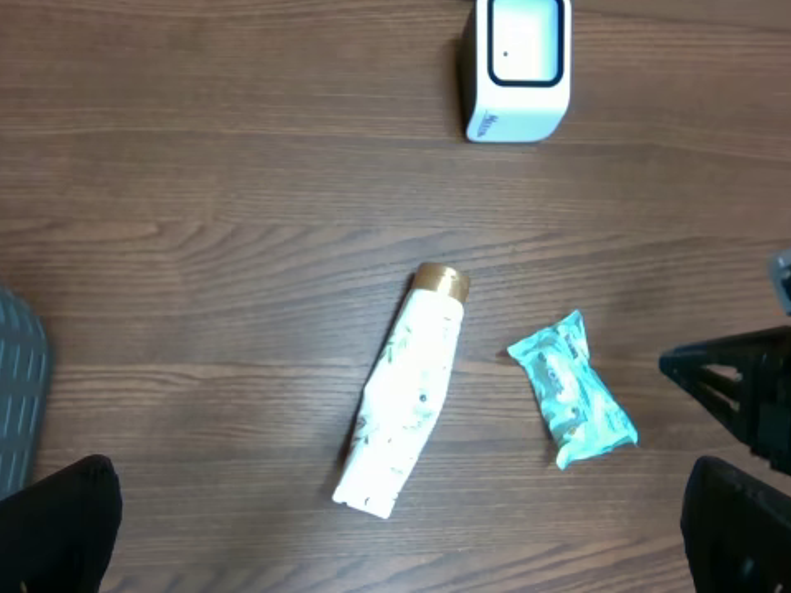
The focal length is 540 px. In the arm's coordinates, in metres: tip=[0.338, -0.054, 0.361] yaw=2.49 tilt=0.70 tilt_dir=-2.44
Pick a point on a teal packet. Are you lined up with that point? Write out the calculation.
Teal packet: at (590, 425)
Spot straight below the gripper: (312, 433)
Offset right in the image ~ 0.239 m
Offset up in the image ~ 0.008 m
Image right, in the arm's axes = (cos(yaw), sin(yaw)) = (cos(2.49), sin(2.49)) = (-0.795, 0.606)
Image up, in the arm's axes = (-sin(yaw), cos(yaw)) = (-0.606, -0.795)
Move = offset right * image right + offset up * image up = 0.239 * (-0.795, 0.606) + 0.008 * (-0.606, -0.795) = (-0.195, 0.138) m
New position = tip + move = (0.338, -0.054) + (-0.195, 0.138) = (0.143, 0.084) m
Length of the move = sqrt((-0.195)**2 + 0.138**2) = 0.239 m
Lined up (within 0.02 m)? 0.239 >= 0.02, so no
